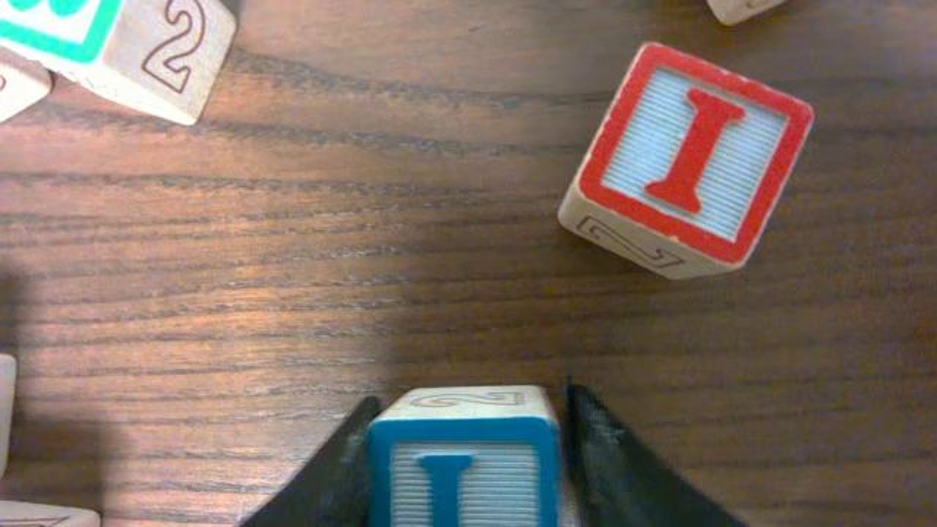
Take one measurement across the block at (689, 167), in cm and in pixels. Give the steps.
Real span: about 2.9 cm
Endpoints: (602, 124), (771, 209)
Span in the image = sqrt((771 - 602)^2 + (209 - 124)^2) = 189 px
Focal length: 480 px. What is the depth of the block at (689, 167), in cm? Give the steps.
Distance from the camera = focal length * real span / span in the image = 480 * 2.9 / 189 = 7.4 cm
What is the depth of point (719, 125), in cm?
7.6
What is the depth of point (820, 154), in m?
0.104
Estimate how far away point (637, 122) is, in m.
0.077
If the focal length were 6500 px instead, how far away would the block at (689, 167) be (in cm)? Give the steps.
Distance from the camera = focal length * real span / span in the image = 6500 * 2.9 / 189 = 99.7 cm
